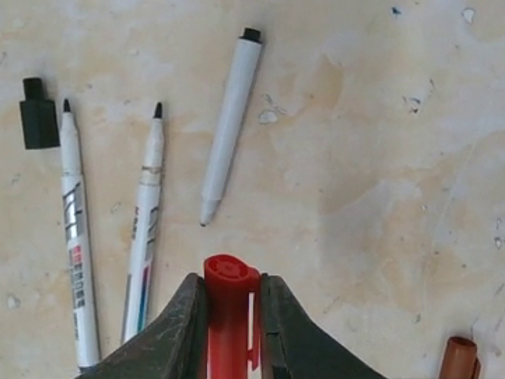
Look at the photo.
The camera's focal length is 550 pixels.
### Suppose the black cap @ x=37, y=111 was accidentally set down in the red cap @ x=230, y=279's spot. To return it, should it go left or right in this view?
Left

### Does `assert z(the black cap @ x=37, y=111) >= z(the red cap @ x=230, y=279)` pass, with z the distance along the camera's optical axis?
Yes

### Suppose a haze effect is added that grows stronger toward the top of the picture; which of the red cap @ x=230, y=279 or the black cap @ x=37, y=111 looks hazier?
The black cap

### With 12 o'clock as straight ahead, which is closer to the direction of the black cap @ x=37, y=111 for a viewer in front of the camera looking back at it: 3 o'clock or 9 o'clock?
3 o'clock

